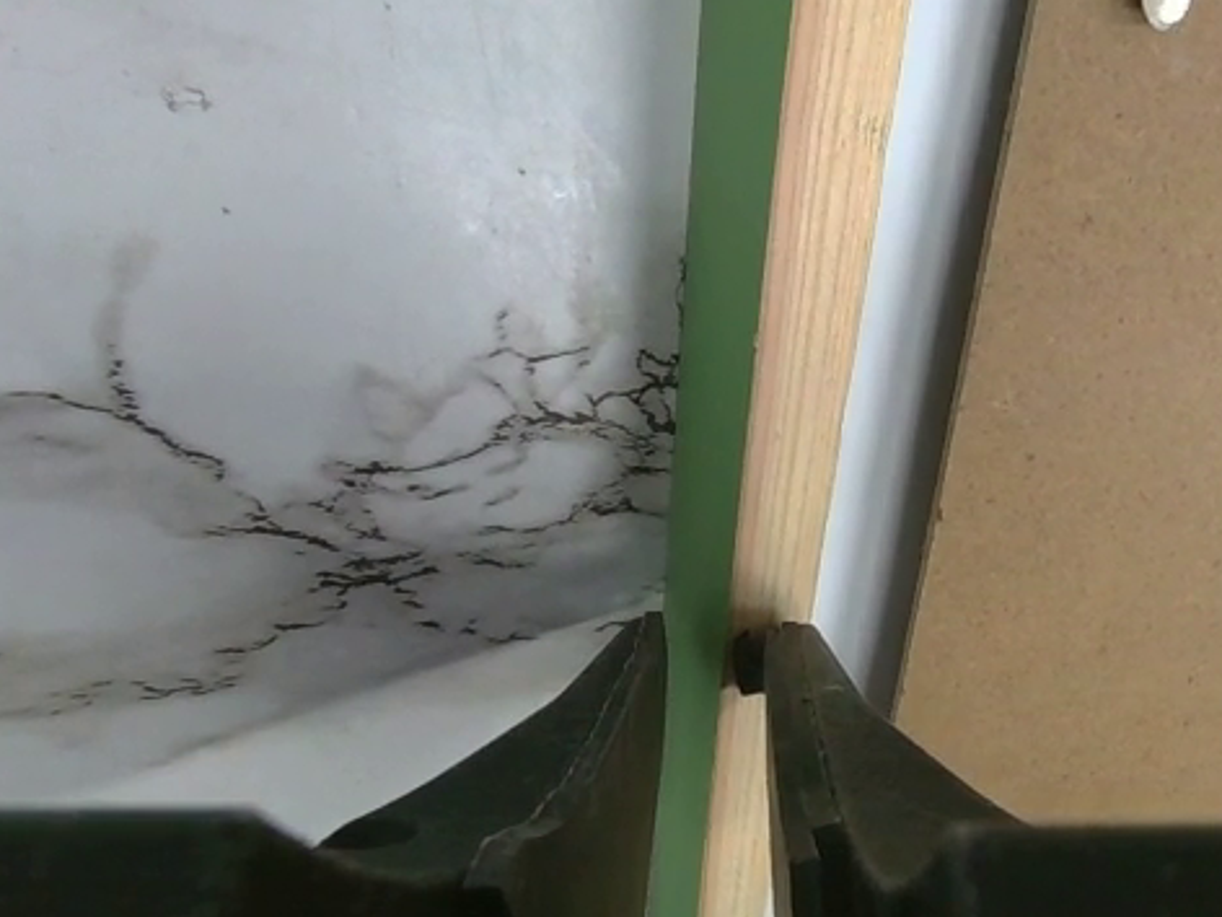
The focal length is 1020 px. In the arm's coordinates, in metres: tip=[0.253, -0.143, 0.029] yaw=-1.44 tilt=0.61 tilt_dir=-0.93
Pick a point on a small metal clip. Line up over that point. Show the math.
Small metal clip: at (1168, 9)
Where the gripper would land: (721, 648)
Error right in the image ≈ 0.081 m
Error up in the image ≈ 0.078 m
Image right, in the arm's axes = (cos(yaw), sin(yaw)) = (cos(-1.44), sin(-1.44)) = (0.130, -0.991)
Image up, in the arm's axes = (-sin(yaw), cos(yaw)) = (0.991, 0.130)
Move = error right × image right + error up × image up = 0.081 × (0.130, -0.991) + 0.078 × (0.991, 0.130) = (0.088, -0.070) m
New position = tip + move = (0.253, -0.143) + (0.088, -0.070) = (0.341, -0.213) m
Distance to move = √(0.088² + (-0.070)²) = 0.112 m
Already lined up (within 0.02 m)? 0.112 ≥ 0.02, so no
